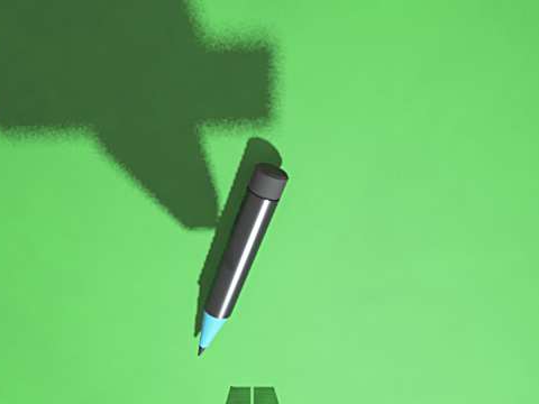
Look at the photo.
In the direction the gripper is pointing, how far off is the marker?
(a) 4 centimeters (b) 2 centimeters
a
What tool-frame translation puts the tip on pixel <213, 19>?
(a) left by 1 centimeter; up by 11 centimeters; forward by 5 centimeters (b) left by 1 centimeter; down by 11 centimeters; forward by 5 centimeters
a
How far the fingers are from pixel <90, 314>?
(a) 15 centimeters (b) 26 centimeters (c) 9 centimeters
c
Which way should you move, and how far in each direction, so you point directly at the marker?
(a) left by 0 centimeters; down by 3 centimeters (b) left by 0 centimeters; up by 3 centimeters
b
